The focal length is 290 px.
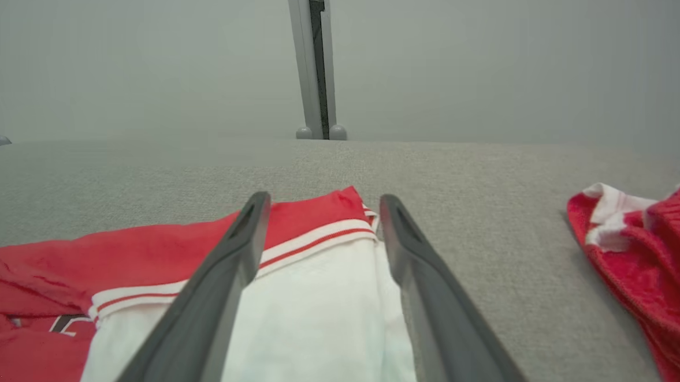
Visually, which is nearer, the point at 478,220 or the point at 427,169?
the point at 478,220

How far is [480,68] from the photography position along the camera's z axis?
0.529 m

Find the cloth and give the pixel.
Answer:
(651, 259)

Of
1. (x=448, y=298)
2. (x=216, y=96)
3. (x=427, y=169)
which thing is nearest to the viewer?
(x=448, y=298)

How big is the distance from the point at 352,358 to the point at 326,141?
9.99 inches

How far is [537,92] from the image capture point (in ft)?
1.771

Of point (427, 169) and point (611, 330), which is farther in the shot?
point (427, 169)

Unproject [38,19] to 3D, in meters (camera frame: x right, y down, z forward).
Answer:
(-0.676, -0.385, 0.560)

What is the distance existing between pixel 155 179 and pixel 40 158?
0.267m

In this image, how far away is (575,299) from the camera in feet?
0.515

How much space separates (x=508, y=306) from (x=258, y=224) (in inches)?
5.65

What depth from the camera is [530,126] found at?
58.0 cm

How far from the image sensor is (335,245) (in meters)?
0.171

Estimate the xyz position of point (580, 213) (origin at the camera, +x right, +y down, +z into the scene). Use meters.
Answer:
(0.169, 0.016, 0.201)

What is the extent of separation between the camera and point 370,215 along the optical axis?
208mm

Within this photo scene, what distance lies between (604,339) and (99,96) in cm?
95.6

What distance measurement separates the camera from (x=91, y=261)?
0.568 feet

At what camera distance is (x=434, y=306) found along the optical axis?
0.226 feet
